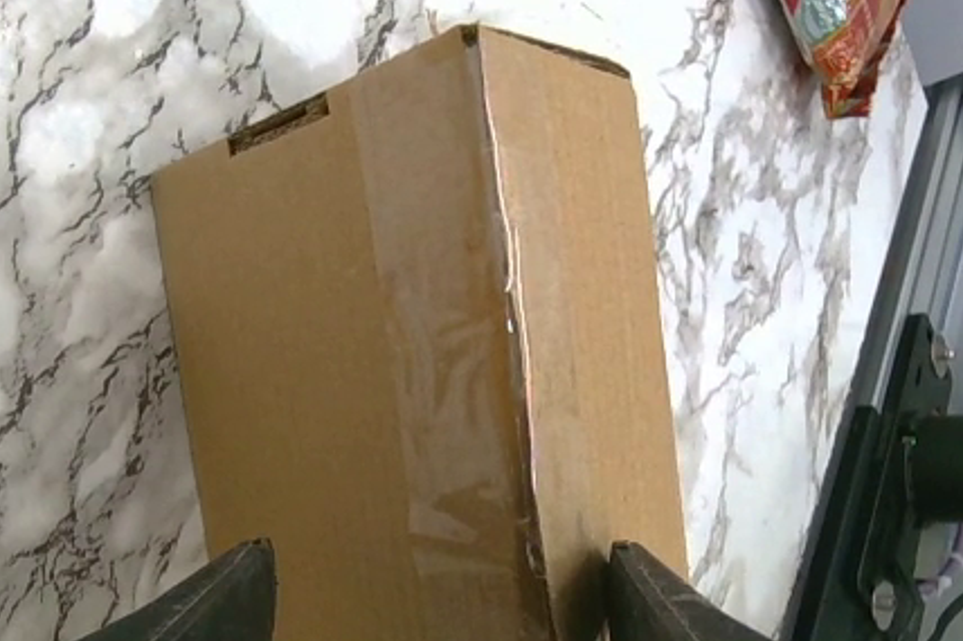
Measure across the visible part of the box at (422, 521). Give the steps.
Actual size ≈ 10.0 cm
Edge pixels: (214, 550), (677, 486)
Apparent size = √((677 - 214)² + (550 - 486)²) = 467 px
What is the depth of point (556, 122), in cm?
14.2
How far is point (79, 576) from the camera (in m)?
0.180
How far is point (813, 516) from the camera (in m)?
0.438
